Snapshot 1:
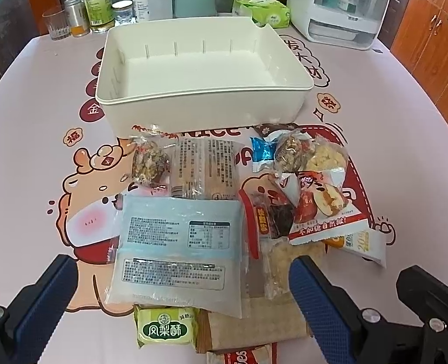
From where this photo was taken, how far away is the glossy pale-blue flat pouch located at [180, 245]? approx. 27.4 cm
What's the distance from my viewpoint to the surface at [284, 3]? approx. 65.5 cm
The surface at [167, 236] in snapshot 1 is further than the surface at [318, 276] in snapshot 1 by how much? approx. 18.2 cm
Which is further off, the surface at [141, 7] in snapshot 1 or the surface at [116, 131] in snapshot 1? the surface at [141, 7] in snapshot 1
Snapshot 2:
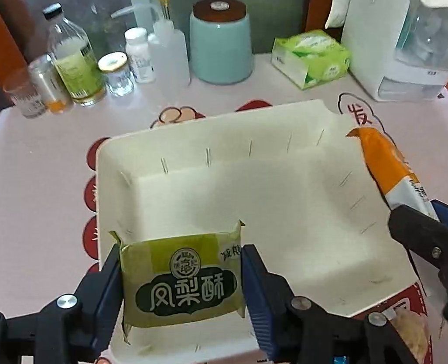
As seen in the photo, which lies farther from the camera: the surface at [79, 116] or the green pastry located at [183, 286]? the surface at [79, 116]
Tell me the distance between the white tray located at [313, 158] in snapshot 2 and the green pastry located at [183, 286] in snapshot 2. approx. 32.3 cm
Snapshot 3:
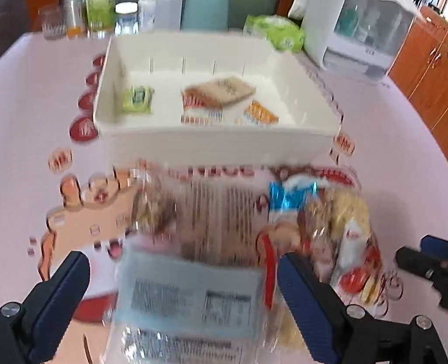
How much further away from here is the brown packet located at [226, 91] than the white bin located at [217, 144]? approx. 11.3 cm
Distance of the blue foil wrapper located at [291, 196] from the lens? approx. 32.8 cm
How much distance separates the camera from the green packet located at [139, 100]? approx. 38.1 cm
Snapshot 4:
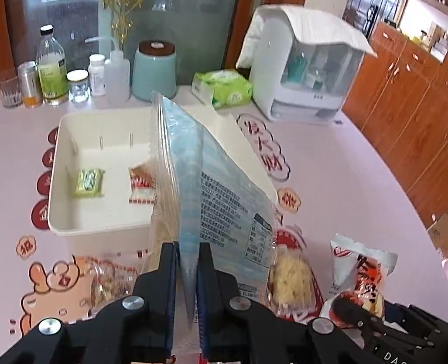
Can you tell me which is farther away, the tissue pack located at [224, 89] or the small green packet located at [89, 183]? the tissue pack
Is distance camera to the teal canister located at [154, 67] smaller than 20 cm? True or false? false
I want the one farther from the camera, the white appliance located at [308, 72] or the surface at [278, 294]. the white appliance located at [308, 72]
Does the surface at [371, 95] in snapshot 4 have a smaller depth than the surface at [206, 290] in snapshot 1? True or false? false
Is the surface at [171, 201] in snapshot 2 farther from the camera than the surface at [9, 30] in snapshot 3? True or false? false
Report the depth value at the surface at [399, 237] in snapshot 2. approx. 11.7 cm
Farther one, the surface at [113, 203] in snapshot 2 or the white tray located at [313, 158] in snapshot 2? the white tray located at [313, 158] in snapshot 2
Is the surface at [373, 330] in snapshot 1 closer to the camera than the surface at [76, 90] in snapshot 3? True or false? true
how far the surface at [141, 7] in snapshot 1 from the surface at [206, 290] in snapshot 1 approx. 67.1 cm
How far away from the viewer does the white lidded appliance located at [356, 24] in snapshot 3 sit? approx. 50.7 cm
